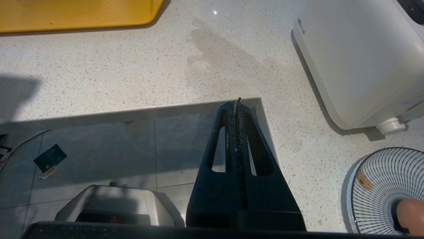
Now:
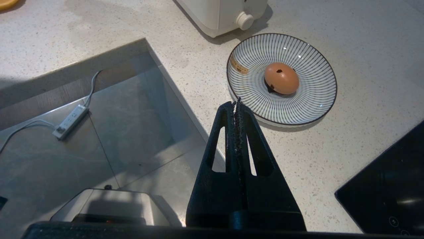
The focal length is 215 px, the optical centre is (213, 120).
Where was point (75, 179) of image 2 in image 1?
[122, 161]
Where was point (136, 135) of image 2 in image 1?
[189, 141]
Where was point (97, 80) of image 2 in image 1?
hidden
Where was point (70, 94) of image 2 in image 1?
hidden
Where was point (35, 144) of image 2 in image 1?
hidden
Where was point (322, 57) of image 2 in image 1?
out of view
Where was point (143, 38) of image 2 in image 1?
[258, 98]
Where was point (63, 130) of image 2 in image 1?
hidden
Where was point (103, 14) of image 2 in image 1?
[224, 56]
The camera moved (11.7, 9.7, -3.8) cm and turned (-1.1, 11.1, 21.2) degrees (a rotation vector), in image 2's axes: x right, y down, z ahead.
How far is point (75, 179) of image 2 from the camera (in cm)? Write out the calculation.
Match in image 1: (122, 161)
Lens distortion: small
Without the rotation = (122, 161) rotated by (1.1, -11.1, -21.2) degrees = (93, 202)
Shift in y = 202 - 179 = 23 px
Pixels from centre = 202 - 120 = 82 px
Depth = (focal length * move down - pixels from centre * move ahead) / shift = (215 * 9.7 - 82 * (-3.8)) / 23 = (2085.5 - (-311.6)) / 23 = 2397.1 / 23 = 104.2 cm
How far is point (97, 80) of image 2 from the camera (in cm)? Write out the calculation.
Match in image 1: hidden, so can't triangulate
Depth by eye ≈ 129.5 cm
